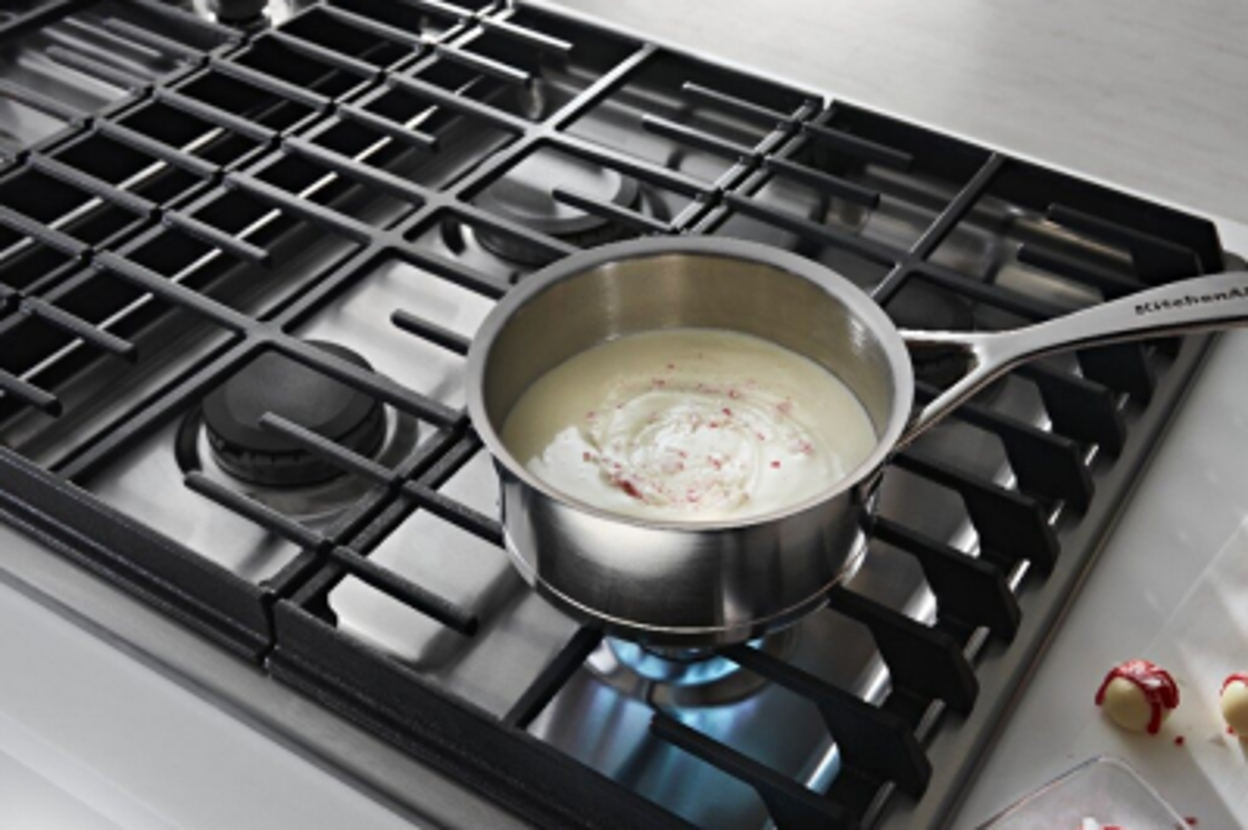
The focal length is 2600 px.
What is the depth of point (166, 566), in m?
0.979
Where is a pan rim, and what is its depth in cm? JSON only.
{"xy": [700, 248], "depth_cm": 100.4}
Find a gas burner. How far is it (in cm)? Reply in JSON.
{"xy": [279, 454], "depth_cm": 104.8}
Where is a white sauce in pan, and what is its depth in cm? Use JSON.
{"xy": [691, 425], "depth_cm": 97.9}
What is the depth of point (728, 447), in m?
0.968
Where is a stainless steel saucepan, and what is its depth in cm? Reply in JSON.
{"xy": [809, 326], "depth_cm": 100.2}
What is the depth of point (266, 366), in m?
1.078
